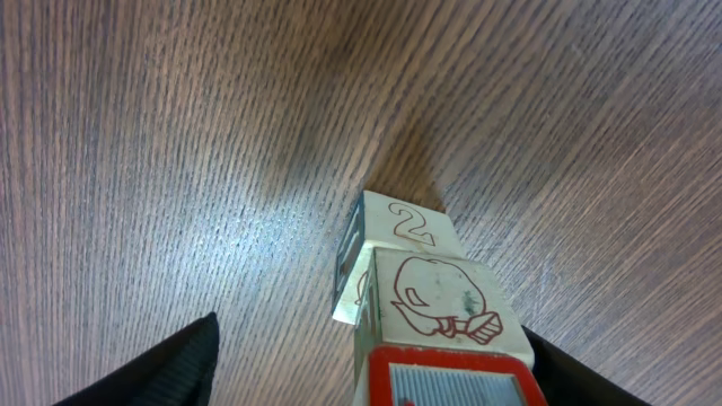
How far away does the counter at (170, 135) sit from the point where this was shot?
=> 11.1 centimeters
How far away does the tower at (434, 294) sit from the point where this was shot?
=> 7.9 centimeters
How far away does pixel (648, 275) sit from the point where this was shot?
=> 13.6 centimeters
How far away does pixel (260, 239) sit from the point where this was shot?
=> 12.8 centimeters
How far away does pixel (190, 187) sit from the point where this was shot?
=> 11.9 centimeters
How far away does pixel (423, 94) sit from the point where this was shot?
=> 10.5 centimeters
